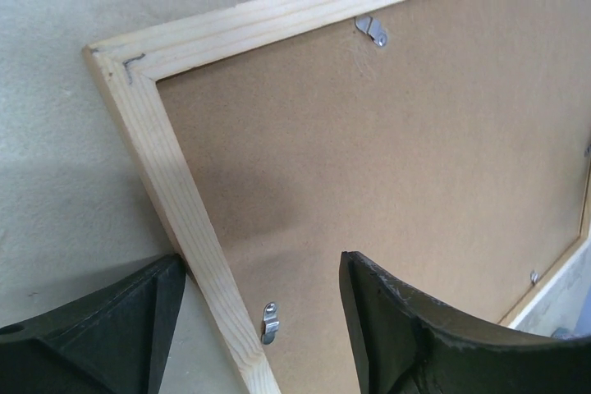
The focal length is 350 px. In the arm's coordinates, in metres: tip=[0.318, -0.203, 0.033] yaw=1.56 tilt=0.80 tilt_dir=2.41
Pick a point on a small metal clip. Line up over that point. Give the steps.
Small metal clip: pixel (269, 326)
Spot straight below the gripper: (242, 246)
Gap right in the picture ≈ 0.015 m
Gap up in the picture ≈ -0.048 m
Picture right, in the arm's axes = (cos(yaw), sin(yaw)) = (cos(1.56), sin(1.56)) = (0.011, 1.000)
Picture up, in the arm's axes = (-sin(yaw), cos(yaw)) = (-1.000, 0.011)
Move = gap right × picture right + gap up × picture up = 0.015 × (0.011, 1.000) + (-0.048) × (-1.000, 0.011) = (0.048, 0.014) m
New position = tip + move = (0.318, -0.203) + (0.048, 0.014) = (0.366, -0.189) m
Distance to move = √(0.048² + 0.014²) = 0.050 m
Already lined up (within 0.02 m)? 0.050 ≥ 0.02, so no
